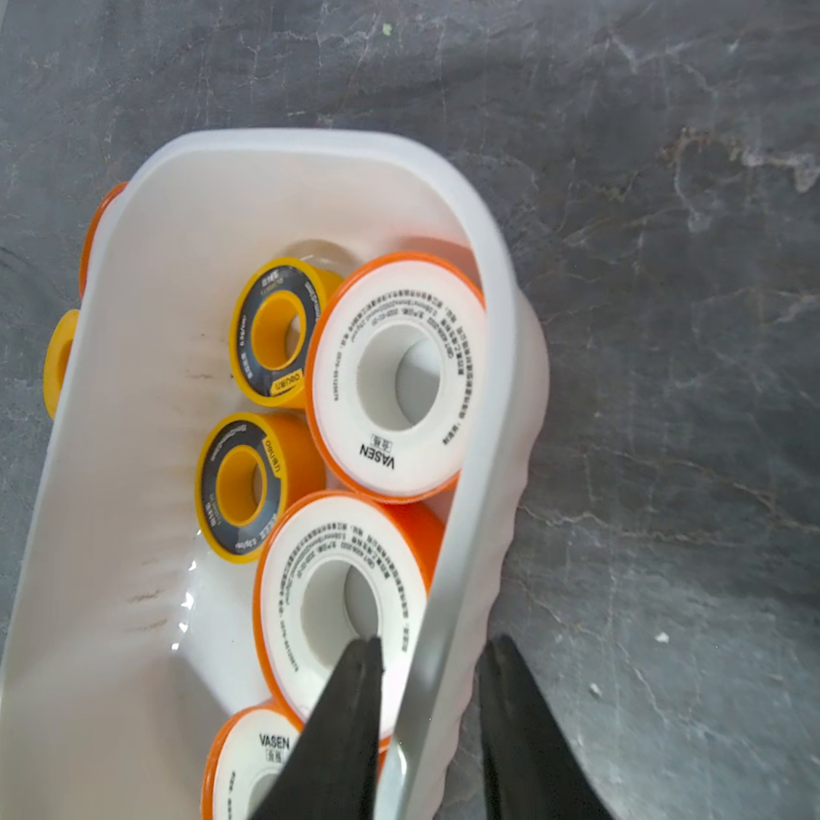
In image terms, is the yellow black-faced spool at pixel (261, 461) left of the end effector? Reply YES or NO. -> YES
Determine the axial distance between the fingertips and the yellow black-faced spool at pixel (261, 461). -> About 3.5 inches.
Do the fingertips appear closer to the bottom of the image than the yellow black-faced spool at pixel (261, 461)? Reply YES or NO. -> YES.
